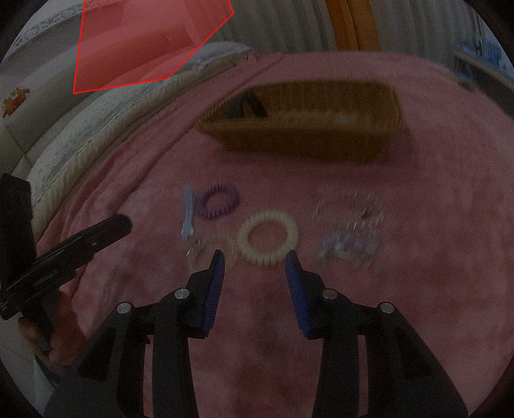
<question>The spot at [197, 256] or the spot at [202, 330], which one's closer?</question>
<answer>Going with the spot at [202, 330].</answer>
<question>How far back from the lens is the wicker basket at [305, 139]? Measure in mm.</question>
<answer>The wicker basket at [305, 139] sits about 204 mm away.</answer>
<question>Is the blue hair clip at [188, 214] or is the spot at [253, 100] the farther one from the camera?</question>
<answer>The spot at [253, 100] is further away.</answer>
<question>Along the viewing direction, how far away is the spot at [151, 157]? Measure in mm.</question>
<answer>About 372 mm from the camera.</answer>
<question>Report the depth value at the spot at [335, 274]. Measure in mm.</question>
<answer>Estimated at 137 mm.</answer>
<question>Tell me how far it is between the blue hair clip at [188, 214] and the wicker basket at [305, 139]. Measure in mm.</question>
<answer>Estimated: 163 mm.</answer>
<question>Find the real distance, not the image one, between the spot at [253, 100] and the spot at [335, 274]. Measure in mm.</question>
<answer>The distance is about 262 mm.</answer>
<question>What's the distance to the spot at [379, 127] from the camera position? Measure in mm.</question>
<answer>146 mm, roughly.</answer>
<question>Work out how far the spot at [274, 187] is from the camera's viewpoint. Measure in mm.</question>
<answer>221 mm or so.</answer>
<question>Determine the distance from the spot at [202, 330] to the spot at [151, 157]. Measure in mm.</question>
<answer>Straight line: 401 mm.</answer>
